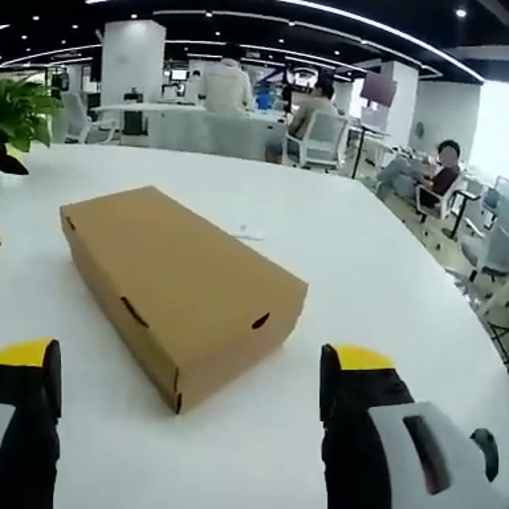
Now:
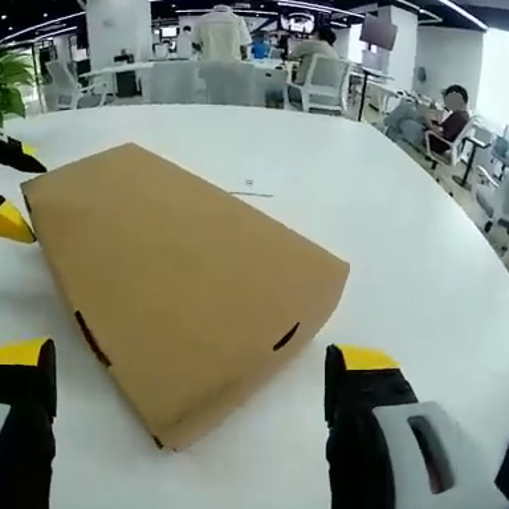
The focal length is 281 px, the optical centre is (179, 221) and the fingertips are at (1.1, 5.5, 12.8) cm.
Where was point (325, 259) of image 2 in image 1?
[288, 279]
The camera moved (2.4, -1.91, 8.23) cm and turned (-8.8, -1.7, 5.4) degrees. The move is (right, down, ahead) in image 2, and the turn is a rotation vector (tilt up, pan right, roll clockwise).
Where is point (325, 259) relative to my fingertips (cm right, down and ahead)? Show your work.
Same point in image 1: (288, 279)
Lens distortion: noticeable, but triangulation still works here
Corrected for the turn = (288, 279) rotated by (8.8, 1.7, -5.4) degrees = (299, 225)
Disparity in y = 225 - 259 = -34 px
Pixels from centre = 225 - 221 = 4 px
Depth = (focal length * move down - pixels from centre * move ahead) / disparity = (281 * (-1.91) - 4 * 8.23) / (-34) = (-536.71 - 32.92) / (-34) = -569.63 / (-34) = 16.8 cm
Right of the camera ≈ 9.7 cm
Down from the camera ≈ 2.5 cm
Offset = (right, down, depth) - fingertips = (9.7, 2.5, 16.8) - (1.1, 5.5, 12.8) = (8.6, -3.0, 4.0) cm
Between the fingers? no
